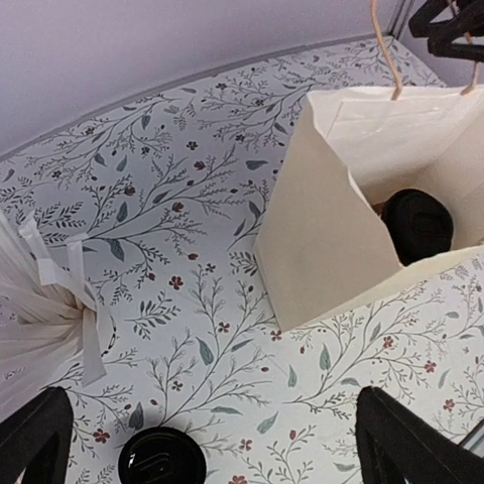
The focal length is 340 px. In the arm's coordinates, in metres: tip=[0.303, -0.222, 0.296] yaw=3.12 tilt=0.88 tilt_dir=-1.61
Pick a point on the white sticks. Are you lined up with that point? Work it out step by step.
White sticks: pixel (3, 292)
Spot straight below the gripper: (209, 393)
Offset right in the image ≈ -0.172 m
Offset up in the image ≈ 0.071 m
Image right, in the arm's axes = (cos(yaw), sin(yaw)) = (cos(3.12), sin(3.12)) = (-1.000, 0.022)
Image up, in the arm's axes = (-sin(yaw), cos(yaw)) = (-0.022, -1.000)
Move = offset right * image right + offset up * image up = -0.172 * (-1.000, 0.022) + 0.071 * (-0.022, -1.000) = (0.170, -0.075) m
Target = tip + move = (0.303, -0.222) + (0.170, -0.075) = (0.473, -0.297) m
Length of the move = sqrt(0.170^2 + (-0.075)^2) = 0.186 m
Lined up (within 0.02 m)? 0.186 >= 0.02, so no
